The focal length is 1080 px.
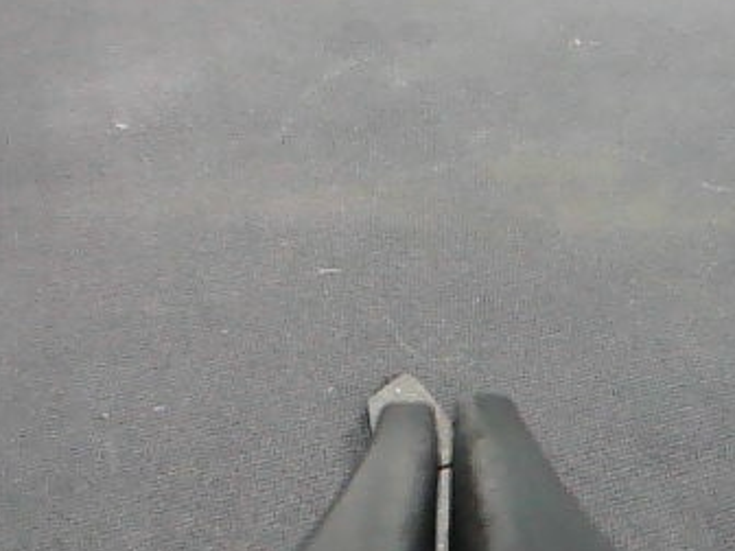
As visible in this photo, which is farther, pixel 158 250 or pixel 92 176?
pixel 92 176

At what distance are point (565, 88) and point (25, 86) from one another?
0.996 feet

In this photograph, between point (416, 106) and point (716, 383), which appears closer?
point (716, 383)

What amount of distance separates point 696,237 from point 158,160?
27.4 centimetres

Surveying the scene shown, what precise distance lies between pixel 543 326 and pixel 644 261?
6.8 centimetres

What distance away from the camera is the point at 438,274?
0.50 m

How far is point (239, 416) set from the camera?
1.444 feet

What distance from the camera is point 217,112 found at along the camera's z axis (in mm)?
595

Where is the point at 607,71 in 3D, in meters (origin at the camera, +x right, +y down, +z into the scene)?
(0.141, -0.121, 0.622)

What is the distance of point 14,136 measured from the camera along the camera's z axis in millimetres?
578

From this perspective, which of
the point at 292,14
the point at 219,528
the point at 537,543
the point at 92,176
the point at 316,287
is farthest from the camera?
the point at 292,14

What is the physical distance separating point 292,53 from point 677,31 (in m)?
0.24

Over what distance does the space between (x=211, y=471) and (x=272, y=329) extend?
7.5cm

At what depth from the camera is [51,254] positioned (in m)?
0.51

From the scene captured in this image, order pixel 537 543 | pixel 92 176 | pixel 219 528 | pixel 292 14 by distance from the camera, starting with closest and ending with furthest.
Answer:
1. pixel 537 543
2. pixel 219 528
3. pixel 92 176
4. pixel 292 14

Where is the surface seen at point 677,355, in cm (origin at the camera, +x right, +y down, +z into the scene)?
(13.3, 3.4, 46.0)

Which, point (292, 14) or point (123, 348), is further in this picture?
point (292, 14)

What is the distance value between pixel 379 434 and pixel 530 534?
0.88 inches

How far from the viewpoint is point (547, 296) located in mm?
487

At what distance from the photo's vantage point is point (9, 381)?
1.491 ft

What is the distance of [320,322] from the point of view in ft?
1.56

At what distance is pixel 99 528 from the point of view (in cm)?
40.4

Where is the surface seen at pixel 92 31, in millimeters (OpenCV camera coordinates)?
(-165, -147, 657)
